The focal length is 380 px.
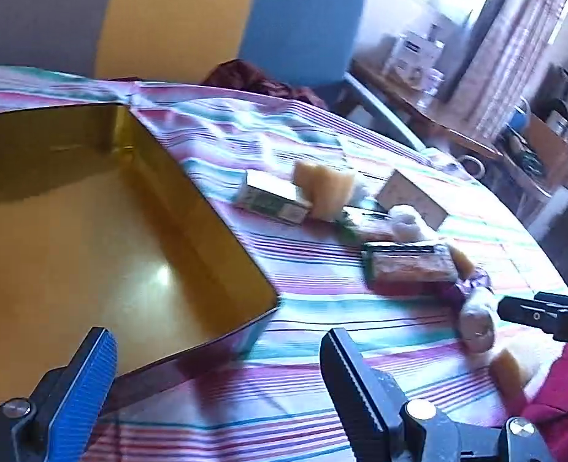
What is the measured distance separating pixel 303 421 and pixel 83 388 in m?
0.188

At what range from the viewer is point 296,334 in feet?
0.937

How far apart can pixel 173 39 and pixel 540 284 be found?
103.5cm

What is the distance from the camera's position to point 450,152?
126.7cm

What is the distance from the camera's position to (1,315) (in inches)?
7.65

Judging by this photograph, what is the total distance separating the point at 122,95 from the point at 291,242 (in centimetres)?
31.3

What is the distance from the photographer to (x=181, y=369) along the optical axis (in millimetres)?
199

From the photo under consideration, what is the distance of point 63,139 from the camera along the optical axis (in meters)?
0.324

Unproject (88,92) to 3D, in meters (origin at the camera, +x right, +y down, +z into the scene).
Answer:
(-0.256, -0.190, 0.432)

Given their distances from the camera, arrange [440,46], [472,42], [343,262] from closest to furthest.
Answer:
1. [343,262]
2. [440,46]
3. [472,42]

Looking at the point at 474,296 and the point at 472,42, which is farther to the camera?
the point at 472,42

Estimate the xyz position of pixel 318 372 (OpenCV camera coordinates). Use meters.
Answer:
(0.028, 0.105, 0.268)

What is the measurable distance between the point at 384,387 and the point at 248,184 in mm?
292

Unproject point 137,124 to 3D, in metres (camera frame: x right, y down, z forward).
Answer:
(-0.139, -0.105, 0.335)

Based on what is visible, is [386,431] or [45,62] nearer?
[386,431]

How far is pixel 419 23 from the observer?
1409mm

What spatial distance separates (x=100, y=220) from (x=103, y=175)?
6.3cm

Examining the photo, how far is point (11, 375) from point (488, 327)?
1.417 ft

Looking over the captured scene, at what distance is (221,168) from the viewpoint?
42.0cm

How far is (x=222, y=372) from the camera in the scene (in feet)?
0.777

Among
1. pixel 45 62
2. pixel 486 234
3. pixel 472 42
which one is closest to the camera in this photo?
pixel 486 234

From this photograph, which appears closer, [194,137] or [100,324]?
[100,324]

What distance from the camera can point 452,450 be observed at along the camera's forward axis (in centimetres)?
6.3
